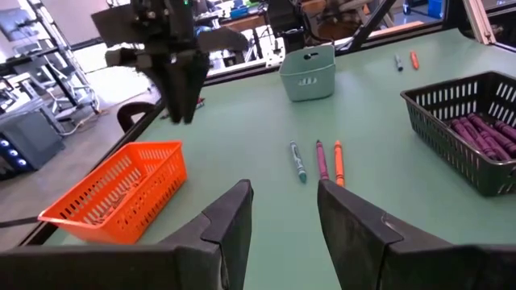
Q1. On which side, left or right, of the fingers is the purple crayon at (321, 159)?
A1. Right, that's it.

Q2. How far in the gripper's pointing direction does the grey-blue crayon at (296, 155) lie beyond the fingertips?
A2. About 9 inches along the axis.

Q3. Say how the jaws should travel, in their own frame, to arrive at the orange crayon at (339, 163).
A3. In the end effector's own frame, reaching the orange crayon at (339, 163) takes a move of 3 inches to the right, 3 inches down and 8 inches forward.

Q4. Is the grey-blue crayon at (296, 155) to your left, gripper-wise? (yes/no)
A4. no

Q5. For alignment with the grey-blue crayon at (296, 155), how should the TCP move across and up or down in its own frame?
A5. It's 1 inch to the right and 3 inches down.

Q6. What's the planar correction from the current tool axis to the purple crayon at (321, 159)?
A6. To line the gripper up with the purple crayon at (321, 159) in its own frame, it should move 3 inches to the right and 3 inches down.

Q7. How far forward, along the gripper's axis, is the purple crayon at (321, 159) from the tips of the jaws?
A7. The purple crayon at (321, 159): 8 inches.

